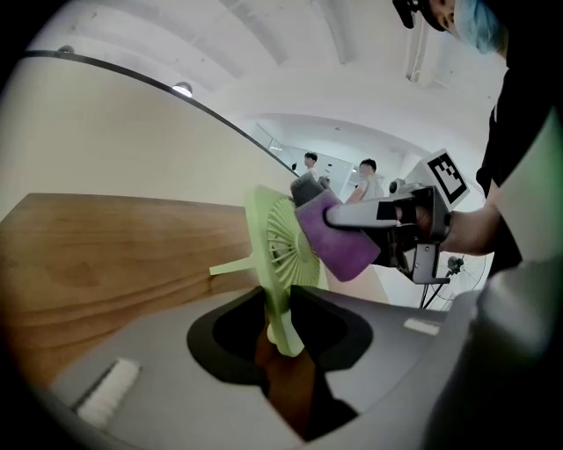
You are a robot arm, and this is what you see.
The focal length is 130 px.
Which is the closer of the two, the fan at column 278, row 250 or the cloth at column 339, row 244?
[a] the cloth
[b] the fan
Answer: b
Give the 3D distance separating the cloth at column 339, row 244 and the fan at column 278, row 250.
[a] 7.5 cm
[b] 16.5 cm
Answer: a
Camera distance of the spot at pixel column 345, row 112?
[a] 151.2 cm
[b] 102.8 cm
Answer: a
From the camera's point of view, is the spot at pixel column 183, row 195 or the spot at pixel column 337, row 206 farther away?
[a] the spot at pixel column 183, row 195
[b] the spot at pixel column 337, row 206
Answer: a
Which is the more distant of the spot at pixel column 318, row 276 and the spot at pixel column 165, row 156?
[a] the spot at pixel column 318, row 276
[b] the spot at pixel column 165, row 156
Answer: b
